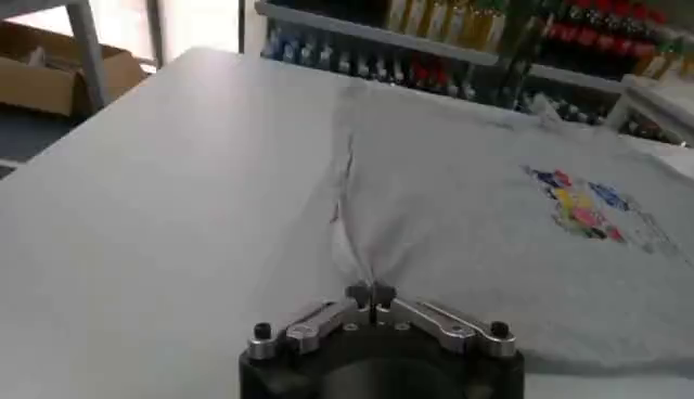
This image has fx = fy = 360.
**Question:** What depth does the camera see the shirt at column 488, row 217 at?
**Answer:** roughly 0.384 meters

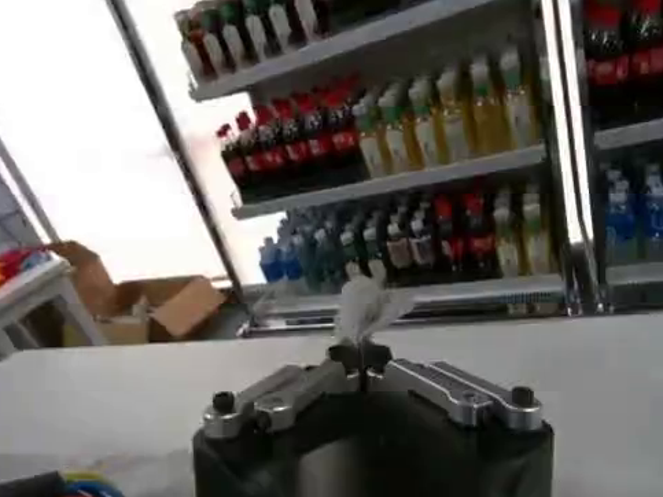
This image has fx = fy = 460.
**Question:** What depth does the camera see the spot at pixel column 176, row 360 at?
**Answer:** roughly 0.547 meters

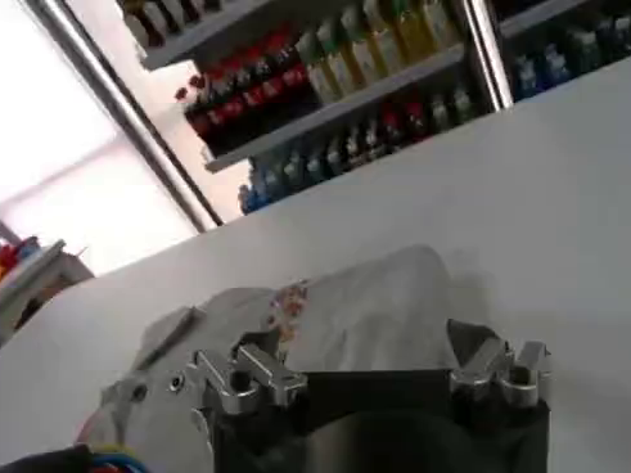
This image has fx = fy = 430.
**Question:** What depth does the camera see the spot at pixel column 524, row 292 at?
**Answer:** roughly 0.259 meters

